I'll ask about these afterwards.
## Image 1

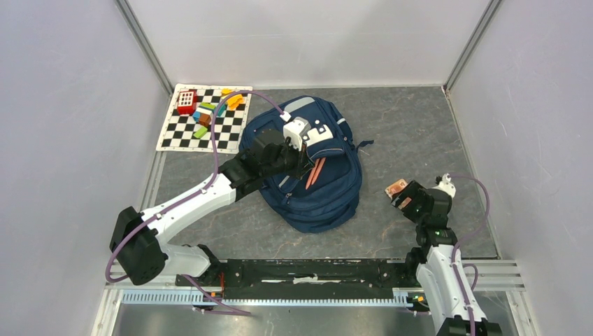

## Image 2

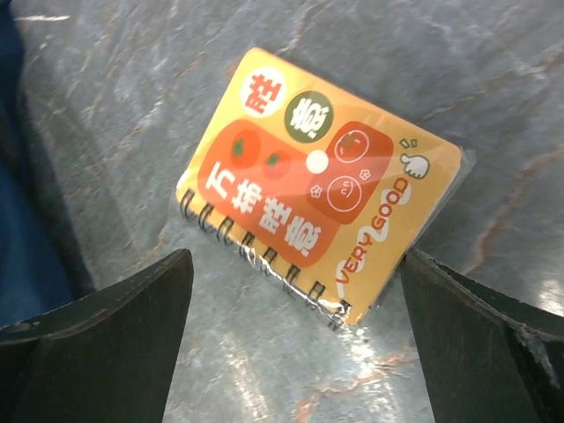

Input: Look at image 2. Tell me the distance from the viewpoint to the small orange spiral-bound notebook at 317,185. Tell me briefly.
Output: 6.1 inches or so.
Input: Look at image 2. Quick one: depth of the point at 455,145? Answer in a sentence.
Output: The point at 455,145 sits about 5.3 inches away.
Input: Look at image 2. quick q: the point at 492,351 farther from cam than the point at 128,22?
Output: no
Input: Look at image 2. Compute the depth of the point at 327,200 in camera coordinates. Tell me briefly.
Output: Approximately 6.0 inches.
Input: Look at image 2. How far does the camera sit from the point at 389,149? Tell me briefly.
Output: About 5.6 inches from the camera.
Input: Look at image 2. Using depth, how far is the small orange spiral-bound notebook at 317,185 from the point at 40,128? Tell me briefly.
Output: Estimated: 8.1 inches.
